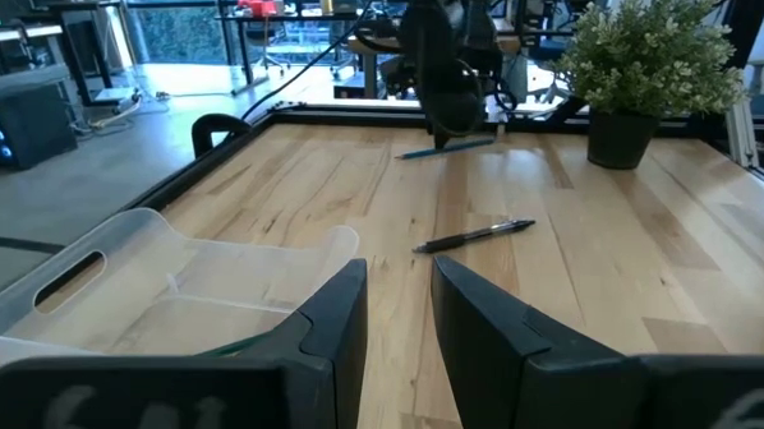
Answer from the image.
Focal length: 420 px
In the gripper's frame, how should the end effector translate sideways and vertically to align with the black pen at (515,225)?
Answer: You'd move 15.3 centimetres to the right and 11.5 centimetres down.
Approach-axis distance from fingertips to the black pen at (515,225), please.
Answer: 30.6 centimetres or so.
